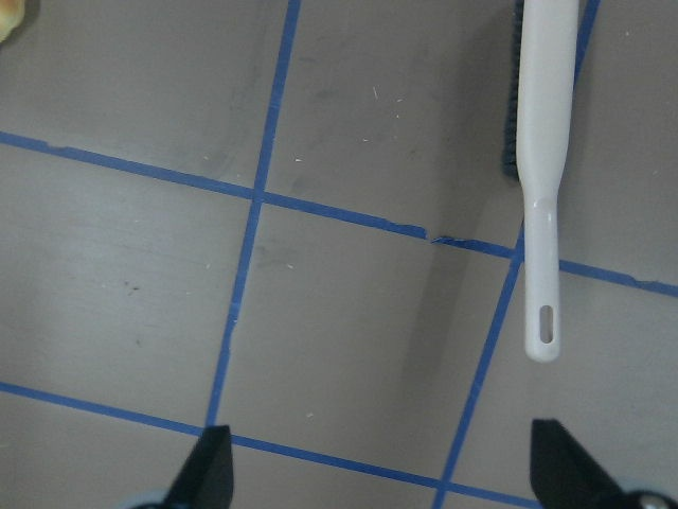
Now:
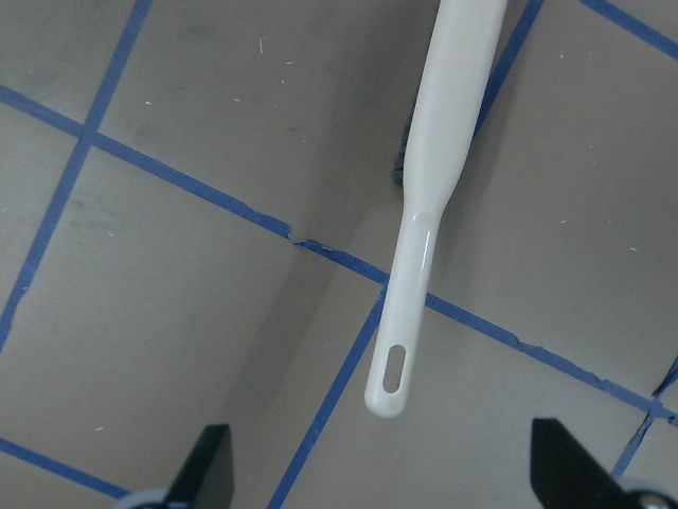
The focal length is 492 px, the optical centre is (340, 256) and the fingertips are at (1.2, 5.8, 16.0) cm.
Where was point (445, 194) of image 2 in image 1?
[557, 179]
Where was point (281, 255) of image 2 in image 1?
[422, 253]
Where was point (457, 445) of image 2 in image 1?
[598, 376]
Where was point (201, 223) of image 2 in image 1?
[356, 242]
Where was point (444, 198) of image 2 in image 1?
[556, 182]
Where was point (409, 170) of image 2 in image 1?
[523, 165]
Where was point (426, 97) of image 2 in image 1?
[526, 99]
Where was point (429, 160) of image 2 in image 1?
[539, 154]
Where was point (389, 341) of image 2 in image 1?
[537, 303]
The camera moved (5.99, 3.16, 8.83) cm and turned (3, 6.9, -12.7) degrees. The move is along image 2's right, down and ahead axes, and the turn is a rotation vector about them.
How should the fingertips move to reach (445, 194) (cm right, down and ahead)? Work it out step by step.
Same point in image 1: (557, 179)
Lens distortion: small
With the camera's turn undone = (557, 179) rotated by (-3, -6.9, 12.7) degrees = (497, 249)
Parallax in y = 249 - 194 = 55 px
Pixels from centre = 249 - 256 = -7 px
Depth = (focal length × move down - pixels from centre × move ahead) / parallax = (492 × 3.16 - (-7) × 8.83) / 55 = (1554.72 - (-61.81)) / 55 = 1616.53 / 55 = 29.4 cm
Right of the camera = (x - centre x) × depth / focal length = (445 - 340) × 29.4 / 492 = 6.3 cm
Down from the camera = (y - centre y) × depth / focal length = (194 - 256) × 29.4 / 492 = -3.7 cm
Offset = (right, down, depth) - fingertips = (6.3, -3.7, 29.4) - (1.2, 5.8, 16.0) = (5.1, -9.5, 13.4) cm
Between the fingers? no
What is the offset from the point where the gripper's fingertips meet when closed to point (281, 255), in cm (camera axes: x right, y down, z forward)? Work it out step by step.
Same point in image 1: (422, 253)
Lens distortion: small
With the camera's turn undone = (422, 253) rotated by (-3, -6.9, 12.7) degrees = (358, 290)
Parallax in x = 358 - 281 = 77 px
Pixels from centre = 358 - 340 = 18 px
Depth = (focal length × move right - pixels from centre × move ahead) / parallax = (492 × 5.99 - 18 × 8.83) / 77 = (2947.08 - 158.94) / 77 = 2788.14 / 77 = 36.2 cm
Right of the camera = (x - centre x) × depth / focal length = (281 - 340) × 36.2 / 492 = -4.3 cm
Down from the camera = (y - centre y) × depth / focal length = (255 - 256) × 36.2 / 492 = -0.1 cm
Offset = (right, down, depth) - fingertips = (-4.3, -0.1, 36.2) - (1.2, 5.8, 16.0) = (-5.5, -5.9, 20.2) cm
Between the fingers? no
